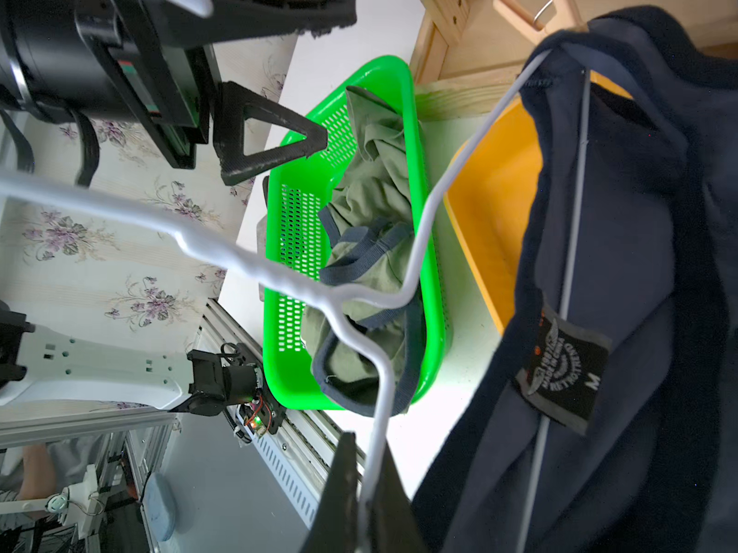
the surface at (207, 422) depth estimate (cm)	68.0
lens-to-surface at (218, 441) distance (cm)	63.8
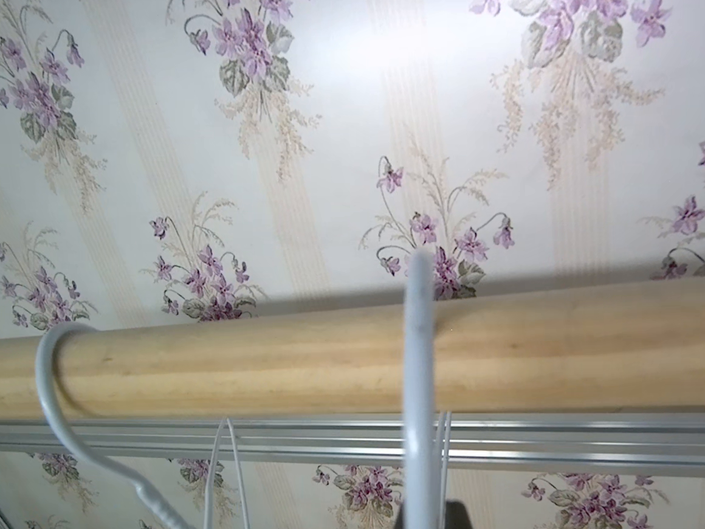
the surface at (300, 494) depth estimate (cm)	48.1
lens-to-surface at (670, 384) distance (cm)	7.2
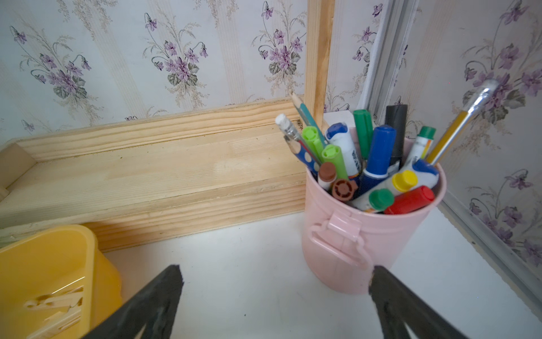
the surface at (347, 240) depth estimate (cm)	12.9
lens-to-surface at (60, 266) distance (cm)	20.1
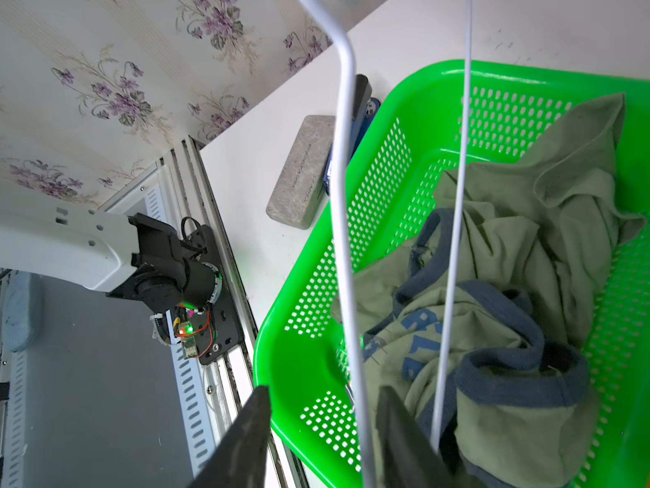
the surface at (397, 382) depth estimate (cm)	20.5
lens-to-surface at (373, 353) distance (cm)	21.2
